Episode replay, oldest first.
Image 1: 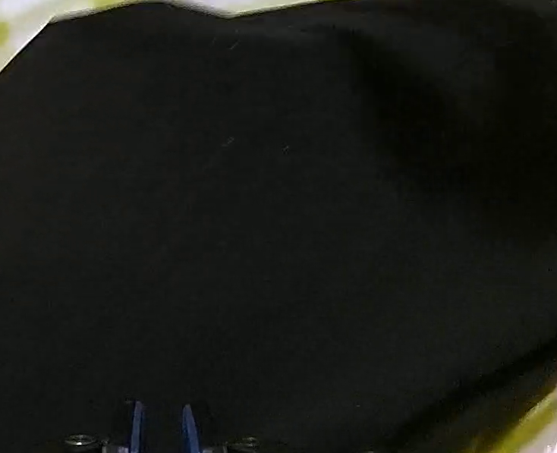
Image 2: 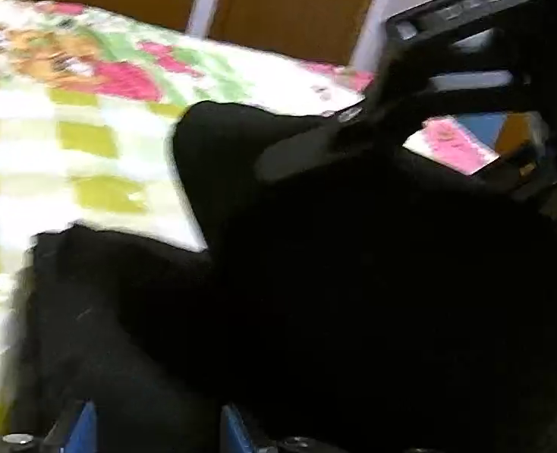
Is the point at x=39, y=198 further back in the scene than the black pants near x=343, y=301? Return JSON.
{"value": true}

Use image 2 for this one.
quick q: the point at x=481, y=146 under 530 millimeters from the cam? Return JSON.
{"value": false}

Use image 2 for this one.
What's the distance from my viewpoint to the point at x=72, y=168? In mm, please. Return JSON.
{"value_mm": 430}

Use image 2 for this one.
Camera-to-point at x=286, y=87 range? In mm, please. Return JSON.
{"value_mm": 970}

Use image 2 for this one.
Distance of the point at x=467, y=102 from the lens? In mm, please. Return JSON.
{"value_mm": 177}

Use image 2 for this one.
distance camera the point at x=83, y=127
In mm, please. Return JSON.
{"value_mm": 504}

